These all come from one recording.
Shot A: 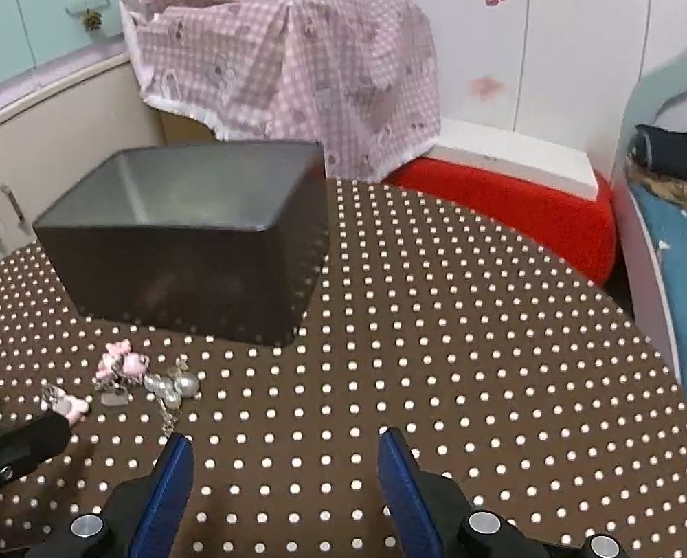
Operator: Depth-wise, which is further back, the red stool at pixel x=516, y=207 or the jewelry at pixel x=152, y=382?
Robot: the red stool
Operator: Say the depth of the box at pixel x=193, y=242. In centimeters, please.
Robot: 17.0 cm
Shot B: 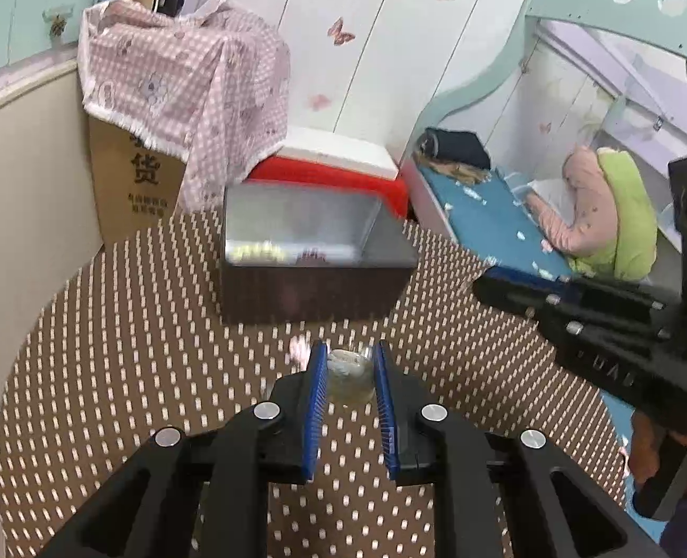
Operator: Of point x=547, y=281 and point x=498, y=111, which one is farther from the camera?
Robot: point x=498, y=111
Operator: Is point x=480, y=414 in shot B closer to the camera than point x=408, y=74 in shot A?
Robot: yes
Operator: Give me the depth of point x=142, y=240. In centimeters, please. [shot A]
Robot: 17.4 cm
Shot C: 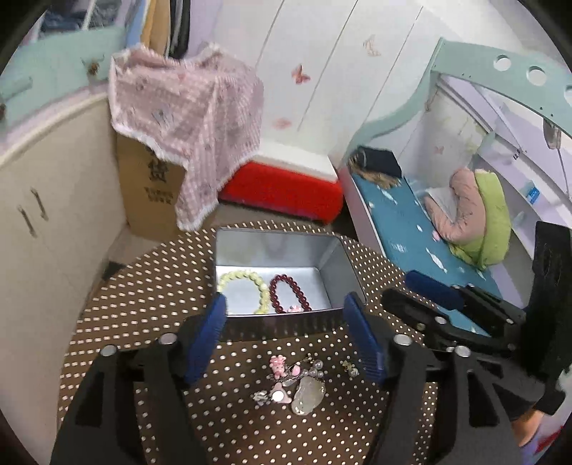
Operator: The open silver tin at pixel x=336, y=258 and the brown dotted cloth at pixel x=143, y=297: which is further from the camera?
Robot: the open silver tin
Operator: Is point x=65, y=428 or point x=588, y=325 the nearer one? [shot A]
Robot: point x=65, y=428
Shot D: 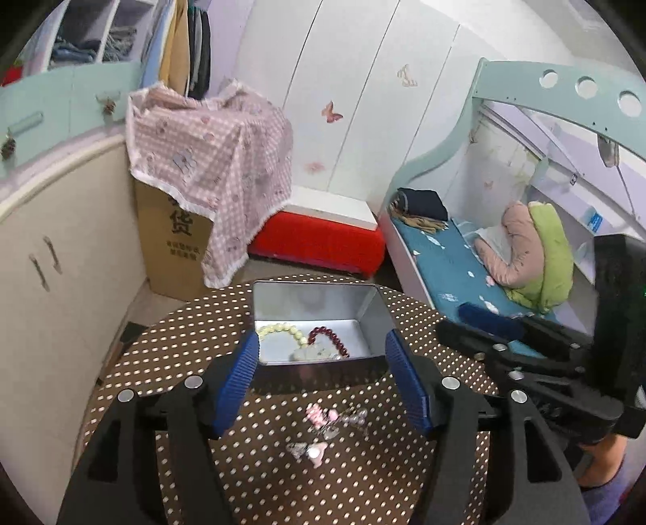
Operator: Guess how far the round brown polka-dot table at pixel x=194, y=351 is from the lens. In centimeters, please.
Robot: 23.0 cm
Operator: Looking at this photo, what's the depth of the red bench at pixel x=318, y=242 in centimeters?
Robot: 136.5 cm
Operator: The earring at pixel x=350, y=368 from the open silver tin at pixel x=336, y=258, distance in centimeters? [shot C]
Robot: 13.4 cm
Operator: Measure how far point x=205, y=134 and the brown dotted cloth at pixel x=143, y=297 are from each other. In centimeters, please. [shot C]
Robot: 58.8 cm
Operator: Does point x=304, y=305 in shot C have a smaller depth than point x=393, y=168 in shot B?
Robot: yes
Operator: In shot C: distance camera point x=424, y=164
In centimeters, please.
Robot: 148.6 cm
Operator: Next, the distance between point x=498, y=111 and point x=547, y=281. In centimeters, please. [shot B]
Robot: 167.8 cm
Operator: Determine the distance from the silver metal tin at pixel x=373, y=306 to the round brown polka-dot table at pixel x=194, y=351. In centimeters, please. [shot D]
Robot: 21.1 cm
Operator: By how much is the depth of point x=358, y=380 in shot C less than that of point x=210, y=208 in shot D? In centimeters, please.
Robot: 49.7 cm
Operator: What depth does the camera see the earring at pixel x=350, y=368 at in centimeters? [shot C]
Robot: 21.3 cm
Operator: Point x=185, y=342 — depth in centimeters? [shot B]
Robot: 21.3 cm
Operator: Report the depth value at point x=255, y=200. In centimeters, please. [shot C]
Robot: 136.2 cm
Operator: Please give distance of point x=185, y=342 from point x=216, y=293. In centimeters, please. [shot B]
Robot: 5.3 cm
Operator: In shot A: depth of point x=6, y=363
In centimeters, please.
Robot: 19.4 cm
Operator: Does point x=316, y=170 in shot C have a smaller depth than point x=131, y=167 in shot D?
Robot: no
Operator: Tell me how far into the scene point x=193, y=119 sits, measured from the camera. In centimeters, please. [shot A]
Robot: 95.4 cm
